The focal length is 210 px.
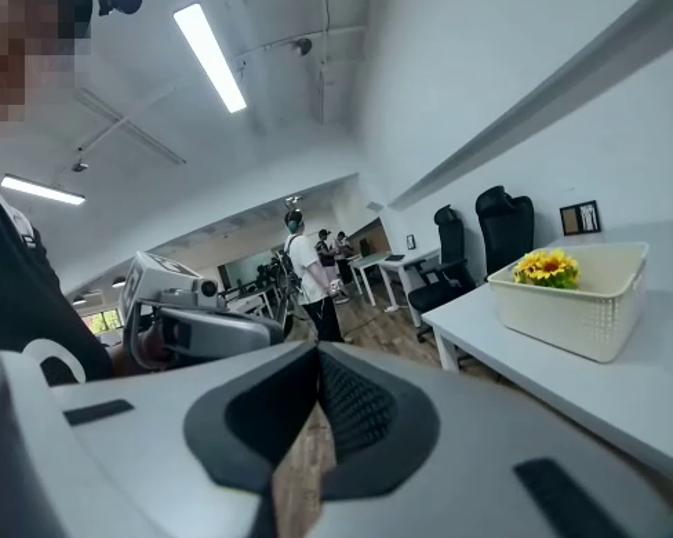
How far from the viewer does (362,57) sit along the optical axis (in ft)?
5.096

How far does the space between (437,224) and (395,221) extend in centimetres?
114.4

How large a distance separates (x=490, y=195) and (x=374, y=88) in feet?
5.458

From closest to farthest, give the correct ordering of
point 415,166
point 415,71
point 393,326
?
point 415,71, point 415,166, point 393,326

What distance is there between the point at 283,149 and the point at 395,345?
2.956 meters

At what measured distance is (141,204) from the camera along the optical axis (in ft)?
8.287

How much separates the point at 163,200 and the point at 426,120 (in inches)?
145.13

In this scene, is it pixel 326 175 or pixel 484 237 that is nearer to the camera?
pixel 484 237

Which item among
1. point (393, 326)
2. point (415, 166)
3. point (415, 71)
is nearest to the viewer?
point (415, 71)

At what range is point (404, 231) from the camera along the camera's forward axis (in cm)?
296.7

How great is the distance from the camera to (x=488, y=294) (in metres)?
0.717

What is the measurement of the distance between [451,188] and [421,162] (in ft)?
1.182

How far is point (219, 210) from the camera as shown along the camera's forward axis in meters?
2.735

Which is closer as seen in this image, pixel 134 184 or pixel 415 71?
pixel 415 71

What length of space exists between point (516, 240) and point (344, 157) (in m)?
2.547

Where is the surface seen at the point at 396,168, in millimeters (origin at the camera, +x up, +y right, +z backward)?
(1116, 691, -2153)

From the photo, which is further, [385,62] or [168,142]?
[168,142]

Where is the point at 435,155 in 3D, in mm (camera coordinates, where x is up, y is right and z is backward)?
(894, 808, -1449)

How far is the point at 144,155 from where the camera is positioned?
2.050m

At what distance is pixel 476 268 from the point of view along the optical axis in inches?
67.63

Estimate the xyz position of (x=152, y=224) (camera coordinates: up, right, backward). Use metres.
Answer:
(0.642, -2.949, -2.608)

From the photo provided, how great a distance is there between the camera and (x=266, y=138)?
2.659m

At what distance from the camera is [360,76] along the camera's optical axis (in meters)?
1.802
